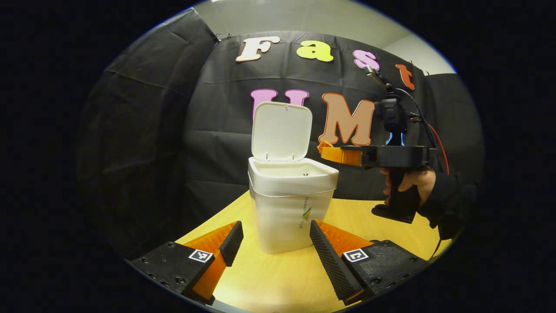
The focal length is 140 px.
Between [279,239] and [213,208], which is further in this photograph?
[213,208]

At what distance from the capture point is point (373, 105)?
56.2 centimetres

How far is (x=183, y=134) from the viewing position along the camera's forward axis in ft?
2.377

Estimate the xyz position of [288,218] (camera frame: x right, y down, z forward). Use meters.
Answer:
(0.022, 0.147, 0.266)

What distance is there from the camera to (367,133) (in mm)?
615

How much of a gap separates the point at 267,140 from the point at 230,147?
1.409 ft

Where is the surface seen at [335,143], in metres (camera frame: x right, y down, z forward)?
(0.300, -0.084, 0.664)

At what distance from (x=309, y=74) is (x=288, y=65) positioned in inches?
5.29

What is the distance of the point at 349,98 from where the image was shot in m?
0.591

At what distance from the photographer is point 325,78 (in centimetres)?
59.5

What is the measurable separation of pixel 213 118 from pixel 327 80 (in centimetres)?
69.8

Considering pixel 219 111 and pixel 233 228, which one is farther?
pixel 219 111

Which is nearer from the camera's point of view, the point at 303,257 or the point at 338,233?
the point at 338,233

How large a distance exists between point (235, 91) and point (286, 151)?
0.555 m

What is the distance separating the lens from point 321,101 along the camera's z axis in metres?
0.618

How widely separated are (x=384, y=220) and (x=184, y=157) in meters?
1.195

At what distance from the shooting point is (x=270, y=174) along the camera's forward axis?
41.9cm

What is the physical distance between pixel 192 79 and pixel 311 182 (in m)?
0.965

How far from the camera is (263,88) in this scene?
657 mm

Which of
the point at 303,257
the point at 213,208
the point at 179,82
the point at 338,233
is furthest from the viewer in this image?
the point at 213,208

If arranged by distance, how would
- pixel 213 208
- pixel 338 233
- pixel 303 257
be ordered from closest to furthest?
1. pixel 338 233
2. pixel 303 257
3. pixel 213 208

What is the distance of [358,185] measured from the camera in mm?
689

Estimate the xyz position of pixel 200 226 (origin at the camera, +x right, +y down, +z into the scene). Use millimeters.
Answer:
(-253, 254, 342)
